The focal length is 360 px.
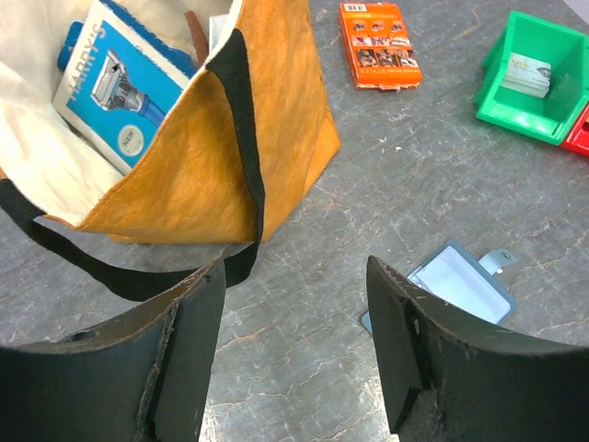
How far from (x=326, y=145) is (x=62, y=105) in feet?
0.95

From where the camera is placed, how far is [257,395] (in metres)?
0.35

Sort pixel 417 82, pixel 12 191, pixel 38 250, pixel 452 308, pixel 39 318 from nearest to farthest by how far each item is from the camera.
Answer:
pixel 452 308 → pixel 12 191 → pixel 39 318 → pixel 38 250 → pixel 417 82

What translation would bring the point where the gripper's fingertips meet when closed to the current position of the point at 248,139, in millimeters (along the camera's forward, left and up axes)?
(96, 33, 76)

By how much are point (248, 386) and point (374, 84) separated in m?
0.44

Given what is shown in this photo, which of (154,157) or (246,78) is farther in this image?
(246,78)

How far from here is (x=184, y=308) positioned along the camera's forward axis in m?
0.10

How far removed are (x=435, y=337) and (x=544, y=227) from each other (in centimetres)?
48.5

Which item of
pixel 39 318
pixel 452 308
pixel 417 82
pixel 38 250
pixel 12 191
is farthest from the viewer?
pixel 417 82

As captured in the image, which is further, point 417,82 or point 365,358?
point 417,82

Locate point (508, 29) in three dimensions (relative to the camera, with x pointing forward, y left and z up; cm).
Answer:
(51.6, -30.1, 27.8)

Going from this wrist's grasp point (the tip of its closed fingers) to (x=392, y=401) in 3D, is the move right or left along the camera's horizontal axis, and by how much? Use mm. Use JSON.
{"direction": "right", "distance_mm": 31}

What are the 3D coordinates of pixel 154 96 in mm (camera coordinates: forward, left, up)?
(314, 128, 110)

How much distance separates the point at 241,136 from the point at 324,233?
221mm

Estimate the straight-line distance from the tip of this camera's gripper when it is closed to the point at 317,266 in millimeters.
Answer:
267

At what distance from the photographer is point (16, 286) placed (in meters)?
0.37

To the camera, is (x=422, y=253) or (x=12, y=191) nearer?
(x=12, y=191)

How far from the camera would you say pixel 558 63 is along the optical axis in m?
0.57

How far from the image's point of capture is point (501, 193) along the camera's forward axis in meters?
0.48

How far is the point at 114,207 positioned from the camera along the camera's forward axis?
0.20m

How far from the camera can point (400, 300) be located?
0.10 meters

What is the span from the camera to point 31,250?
1.290 ft

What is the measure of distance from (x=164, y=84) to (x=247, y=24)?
111mm

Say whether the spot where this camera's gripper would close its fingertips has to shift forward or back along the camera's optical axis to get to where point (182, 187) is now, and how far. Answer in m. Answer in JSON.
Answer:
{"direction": "forward", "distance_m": 0.085}

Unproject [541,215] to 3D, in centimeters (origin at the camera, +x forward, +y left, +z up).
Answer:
(47.2, -31.9, 0.8)

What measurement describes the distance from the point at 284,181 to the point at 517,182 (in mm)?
338

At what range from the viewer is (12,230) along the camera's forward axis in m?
0.40
